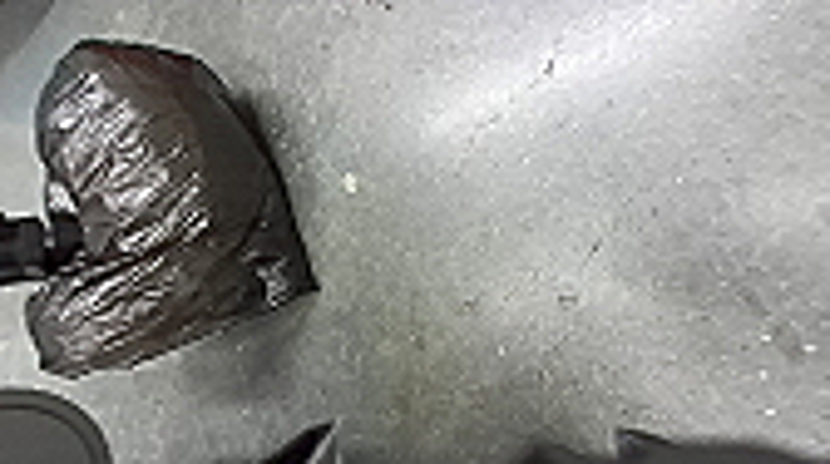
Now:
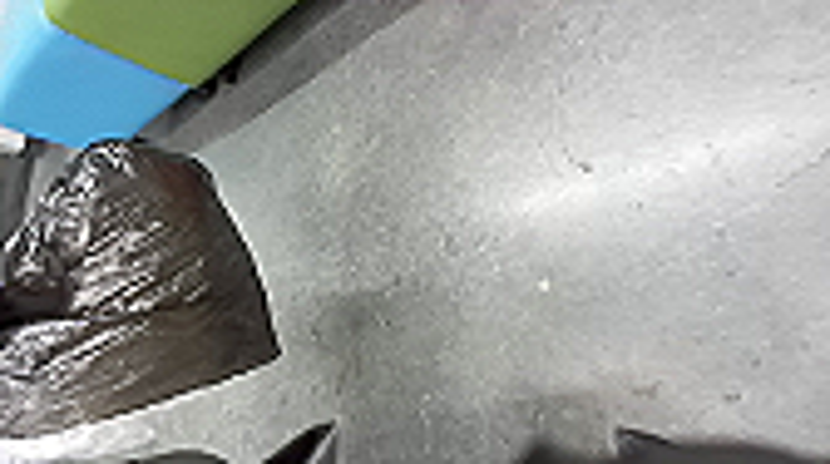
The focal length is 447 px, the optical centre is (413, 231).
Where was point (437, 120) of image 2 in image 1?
out of view
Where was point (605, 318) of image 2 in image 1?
[418, 214]
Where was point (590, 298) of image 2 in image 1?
[400, 190]
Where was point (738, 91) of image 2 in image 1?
out of view
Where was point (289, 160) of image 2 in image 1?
hidden
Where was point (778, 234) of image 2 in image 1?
[622, 53]
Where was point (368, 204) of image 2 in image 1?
hidden
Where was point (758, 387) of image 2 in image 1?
[599, 280]
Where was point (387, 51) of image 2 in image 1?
out of view
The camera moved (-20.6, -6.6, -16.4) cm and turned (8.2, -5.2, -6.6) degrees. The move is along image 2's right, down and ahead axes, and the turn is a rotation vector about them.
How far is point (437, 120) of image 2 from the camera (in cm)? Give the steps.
Match in image 1: out of view, so can't triangulate
Depth ≈ 80.5 cm
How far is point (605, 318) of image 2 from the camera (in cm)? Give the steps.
Match in image 1: (418, 214)
Lens distortion: small
Corrected for the turn = (418, 214) rotated by (-8.2, 5.2, 6.6) degrees = (457, 281)
Shift in x = 457 − 605 = -148 px
Pixels from centre = 457 − 413 = 44 px
Depth = (focal length × move right − pixels from centre × move ahead) / shift = (447 × (-20.6) − 44 × (-16.4)) / (-148) = (-9208.2 − (-721.6)) / (-148) = -8486.6 / (-148) = 57.3 cm
